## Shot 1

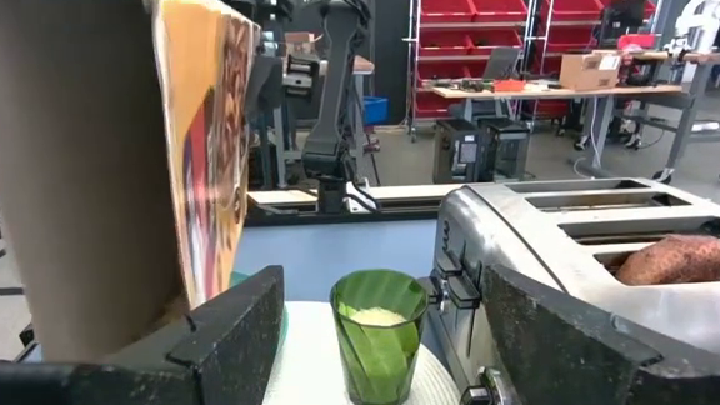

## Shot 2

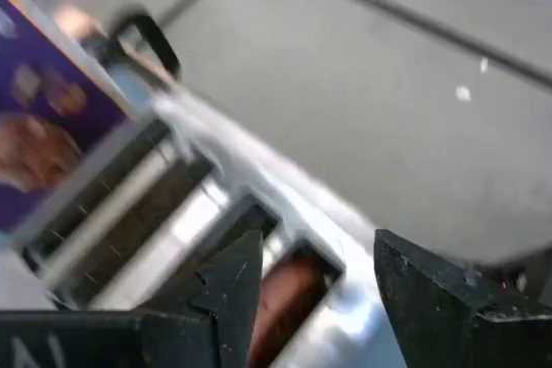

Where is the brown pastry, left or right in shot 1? Right
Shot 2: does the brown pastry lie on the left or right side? Left
